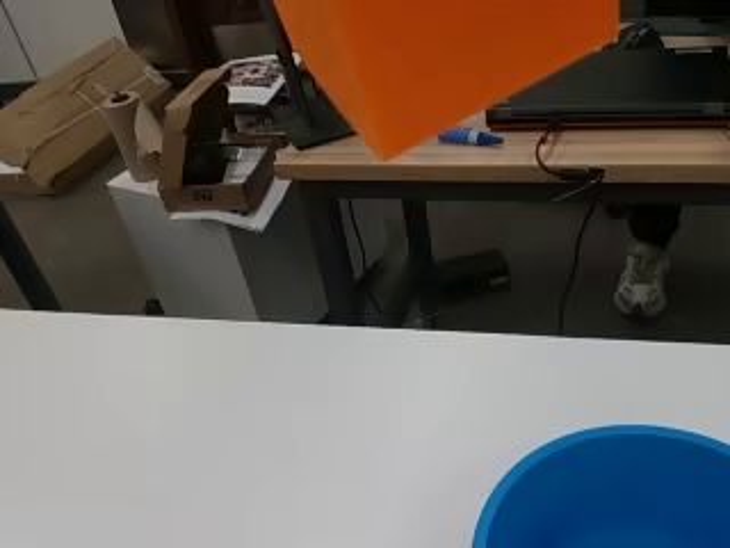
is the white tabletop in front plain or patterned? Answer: plain white, no pattern
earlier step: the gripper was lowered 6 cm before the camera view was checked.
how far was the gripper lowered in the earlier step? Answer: it was lowered 6 cm.
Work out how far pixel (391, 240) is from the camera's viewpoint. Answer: The camera is 2.22 metres from pixel (391, 240).
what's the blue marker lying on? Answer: the wooden desk
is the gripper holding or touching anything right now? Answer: no fingers are in view, so i can't tell for sure, but there's an orange object close to the camera at the top that it may be holding.
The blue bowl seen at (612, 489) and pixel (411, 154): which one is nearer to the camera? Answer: The closer one is the blue bowl seen at (612, 489).
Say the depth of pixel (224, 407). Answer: Its depth is about 0.58 metres.
